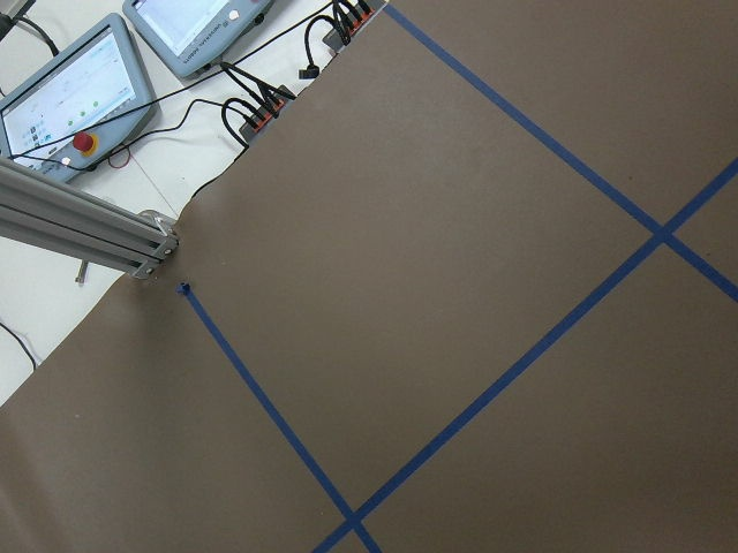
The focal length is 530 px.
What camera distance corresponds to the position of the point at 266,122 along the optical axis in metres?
0.733

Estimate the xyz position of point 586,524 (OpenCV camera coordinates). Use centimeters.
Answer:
(18.3, 21.3, 45.2)

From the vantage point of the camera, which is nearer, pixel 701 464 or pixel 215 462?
pixel 701 464

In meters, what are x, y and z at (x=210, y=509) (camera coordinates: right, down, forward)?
(-0.170, 0.251, 0.568)

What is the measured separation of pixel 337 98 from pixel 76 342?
0.447m

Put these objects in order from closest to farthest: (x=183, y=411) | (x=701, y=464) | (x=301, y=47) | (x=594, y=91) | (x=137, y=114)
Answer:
(x=701, y=464) → (x=594, y=91) → (x=183, y=411) → (x=301, y=47) → (x=137, y=114)

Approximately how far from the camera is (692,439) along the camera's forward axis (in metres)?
0.440

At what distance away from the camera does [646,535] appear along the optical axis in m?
0.437

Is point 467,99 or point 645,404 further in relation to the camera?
point 467,99

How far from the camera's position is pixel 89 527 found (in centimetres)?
61.3

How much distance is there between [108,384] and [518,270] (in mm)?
497

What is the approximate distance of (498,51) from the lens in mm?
569

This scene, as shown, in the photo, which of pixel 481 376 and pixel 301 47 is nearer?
pixel 481 376

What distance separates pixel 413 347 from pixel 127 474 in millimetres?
366

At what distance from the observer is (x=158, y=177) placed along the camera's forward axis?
0.823 meters

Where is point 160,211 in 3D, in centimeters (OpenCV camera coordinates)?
(-31.8, -9.6, 80.9)

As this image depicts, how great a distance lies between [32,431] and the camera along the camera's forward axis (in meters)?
0.669

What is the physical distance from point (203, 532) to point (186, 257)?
0.309 m

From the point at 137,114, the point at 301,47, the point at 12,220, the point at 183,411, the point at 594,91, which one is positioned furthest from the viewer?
the point at 137,114

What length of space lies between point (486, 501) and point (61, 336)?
0.685 metres

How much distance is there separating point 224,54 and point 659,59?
606 millimetres

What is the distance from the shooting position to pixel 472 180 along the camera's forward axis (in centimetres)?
54.9

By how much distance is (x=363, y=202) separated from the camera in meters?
0.584
